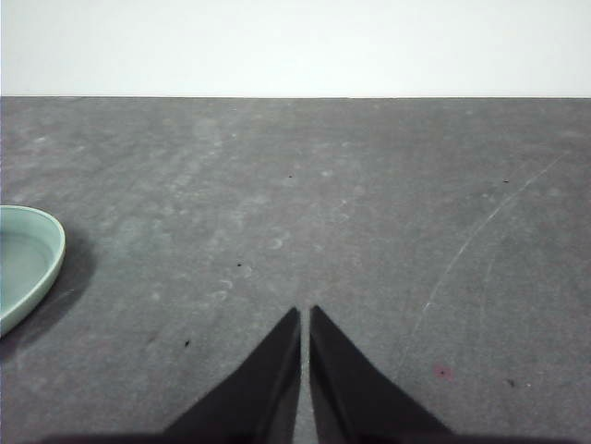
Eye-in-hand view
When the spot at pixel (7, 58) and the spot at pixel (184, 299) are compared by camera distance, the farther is the spot at pixel (7, 58).
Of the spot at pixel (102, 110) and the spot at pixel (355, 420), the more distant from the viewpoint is the spot at pixel (102, 110).
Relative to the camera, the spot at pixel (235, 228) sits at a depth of 14.9 in.
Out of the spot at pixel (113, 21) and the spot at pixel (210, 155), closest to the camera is the spot at pixel (210, 155).
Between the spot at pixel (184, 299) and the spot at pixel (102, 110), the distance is 20.1 in.
